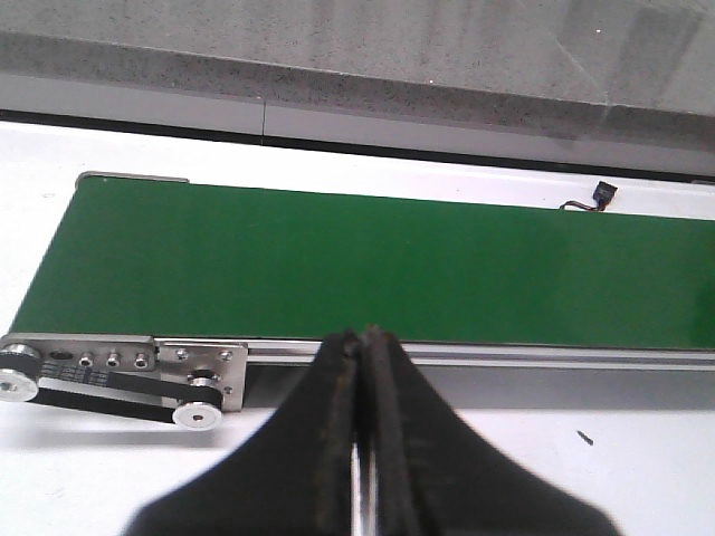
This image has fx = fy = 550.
Operator: I'm checking: the spot at (77,343) further than 70 cm from the camera? Return a boolean.
Robot: False
Operator: Any idea how far the spot at (2,490) is from the spot at (67,453)? (Unit: centimetres)
Robot: Roughly 3.6 cm.
Operator: Ranking the spot at (212,161) and the spot at (67,453) by distance from the camera, which comes out farther?
Robot: The spot at (212,161).
Operator: Need depth of the spot at (2,490) from the camera. (Unit: centimetres)
Robot: Roughly 30.3 cm.
Operator: What is the depth value of the spot at (164,32)? (Unit: centimetres)
Robot: Roughly 55.3 cm.
Operator: Say whether the spot at (87,39) is located less than 30 cm from the camera that shot this. Return a boolean.
Robot: False
